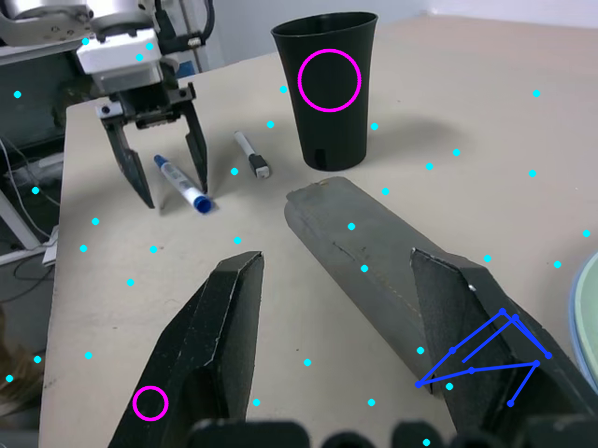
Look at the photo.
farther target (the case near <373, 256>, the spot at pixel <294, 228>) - The spot at pixel <294, 228>.
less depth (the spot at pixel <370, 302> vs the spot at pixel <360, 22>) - The spot at pixel <370, 302>.
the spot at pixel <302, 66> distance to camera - 26.3 centimeters.
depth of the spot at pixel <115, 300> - 24.0 centimeters.
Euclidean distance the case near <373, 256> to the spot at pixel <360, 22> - 20.7 centimeters.
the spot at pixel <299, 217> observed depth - 23.3 centimeters.
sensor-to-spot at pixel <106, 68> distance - 22.0 centimeters.
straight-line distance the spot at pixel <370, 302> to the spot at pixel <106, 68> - 20.5 centimeters.
